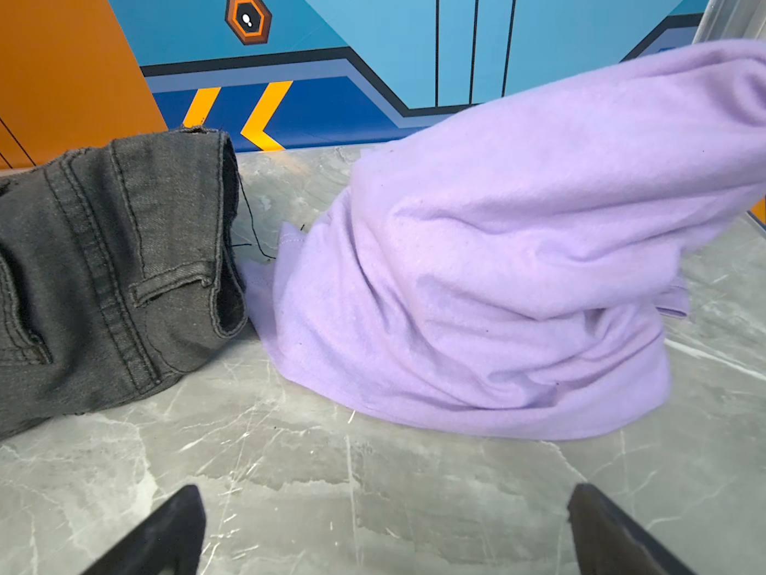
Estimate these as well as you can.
1. Going by the photo, to move the dark grey denim garment located at (57, 285) to where the cloth located at (459, 306) is, would you go right or left? Return JSON.
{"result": "right"}
2. Quick check: is the cloth located at (459, 306) more than 300 millimetres wide? Return JSON.
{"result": false}
